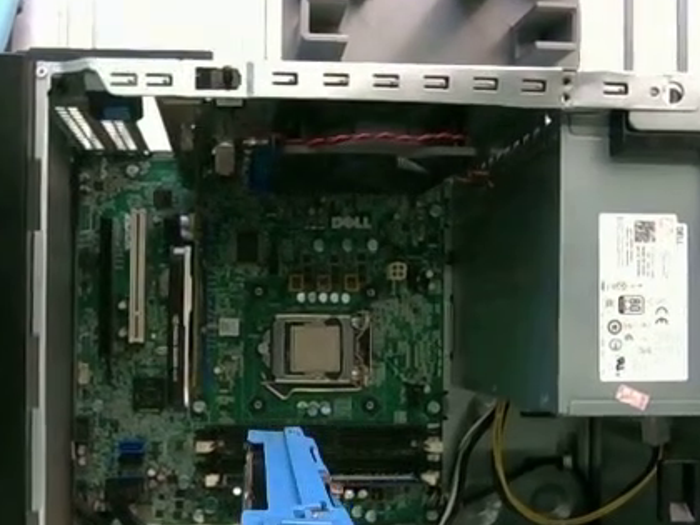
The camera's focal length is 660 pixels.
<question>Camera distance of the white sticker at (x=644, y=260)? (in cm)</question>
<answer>about 30.4 cm</answer>
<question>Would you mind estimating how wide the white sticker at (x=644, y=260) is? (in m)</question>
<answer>about 0.042 m</answer>
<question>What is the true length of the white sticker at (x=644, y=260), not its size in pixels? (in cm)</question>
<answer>about 7.7 cm</answer>
